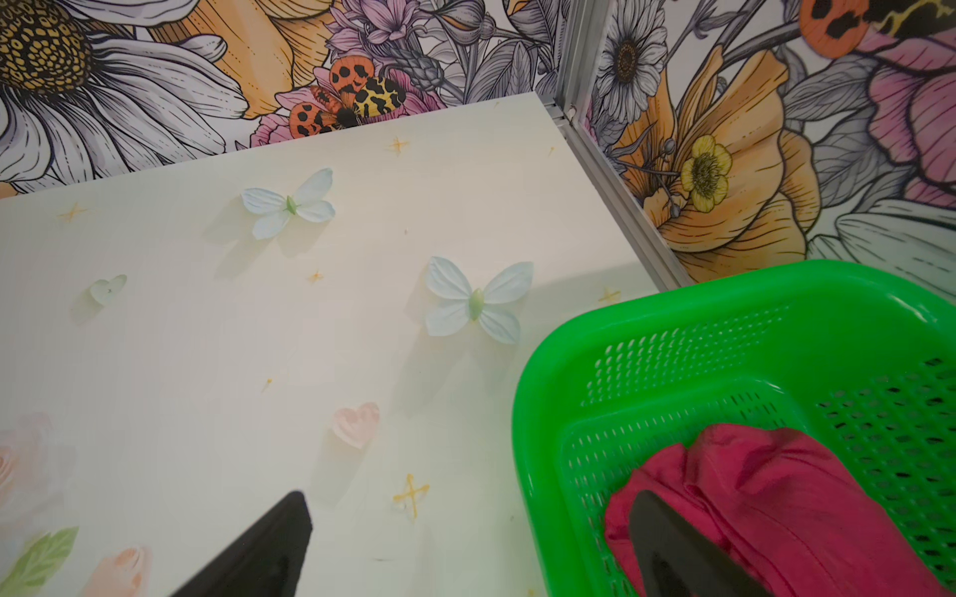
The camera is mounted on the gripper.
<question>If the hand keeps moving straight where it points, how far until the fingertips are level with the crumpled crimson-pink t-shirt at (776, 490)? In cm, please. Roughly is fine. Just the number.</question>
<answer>7</answer>
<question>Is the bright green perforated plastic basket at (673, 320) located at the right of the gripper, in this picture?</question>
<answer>yes</answer>
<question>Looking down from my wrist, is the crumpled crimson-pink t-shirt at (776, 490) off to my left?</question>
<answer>no</answer>
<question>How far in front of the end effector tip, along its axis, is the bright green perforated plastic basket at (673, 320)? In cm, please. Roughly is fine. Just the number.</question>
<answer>11</answer>
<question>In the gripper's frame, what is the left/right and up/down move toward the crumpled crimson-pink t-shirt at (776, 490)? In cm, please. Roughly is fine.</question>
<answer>right 18 and down 9</answer>
